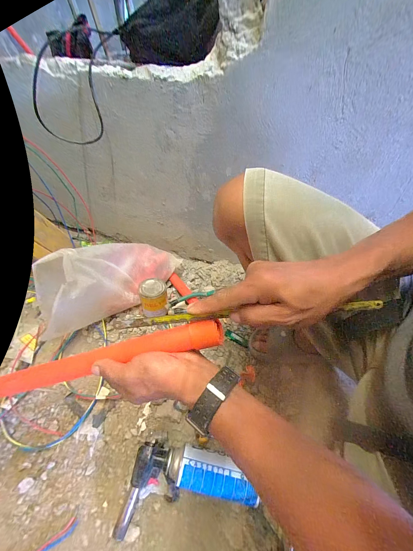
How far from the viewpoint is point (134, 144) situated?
631mm

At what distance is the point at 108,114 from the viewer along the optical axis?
59.7 cm

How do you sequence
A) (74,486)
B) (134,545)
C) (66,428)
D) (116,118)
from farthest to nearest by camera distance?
(116,118) → (66,428) → (74,486) → (134,545)

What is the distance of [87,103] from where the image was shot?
0.60 m

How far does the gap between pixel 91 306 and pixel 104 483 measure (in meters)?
0.39

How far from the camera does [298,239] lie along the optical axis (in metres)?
0.30

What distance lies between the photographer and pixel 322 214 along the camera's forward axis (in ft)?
1.01

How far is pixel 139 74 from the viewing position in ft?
1.71

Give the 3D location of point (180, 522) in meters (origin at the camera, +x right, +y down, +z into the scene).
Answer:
(-0.049, 0.463, 0.425)

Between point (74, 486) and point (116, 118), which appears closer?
point (74, 486)

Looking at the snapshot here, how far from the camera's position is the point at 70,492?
0.44 metres

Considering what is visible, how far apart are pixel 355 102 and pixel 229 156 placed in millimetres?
256

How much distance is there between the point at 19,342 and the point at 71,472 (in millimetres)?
384

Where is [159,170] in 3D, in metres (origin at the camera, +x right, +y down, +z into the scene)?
(-0.134, -0.303, 0.651)

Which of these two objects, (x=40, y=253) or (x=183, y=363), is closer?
(x=183, y=363)

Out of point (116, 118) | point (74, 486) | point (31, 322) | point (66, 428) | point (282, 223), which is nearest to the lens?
point (282, 223)

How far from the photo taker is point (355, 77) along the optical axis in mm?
383

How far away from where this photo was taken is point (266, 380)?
0.60 meters

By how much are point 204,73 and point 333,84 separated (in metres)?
0.26

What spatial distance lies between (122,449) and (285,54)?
0.84 meters

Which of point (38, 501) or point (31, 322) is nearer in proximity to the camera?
point (38, 501)

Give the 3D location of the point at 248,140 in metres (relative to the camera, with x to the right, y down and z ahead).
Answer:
(0.094, -0.304, 0.510)

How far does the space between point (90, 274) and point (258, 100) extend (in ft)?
1.80
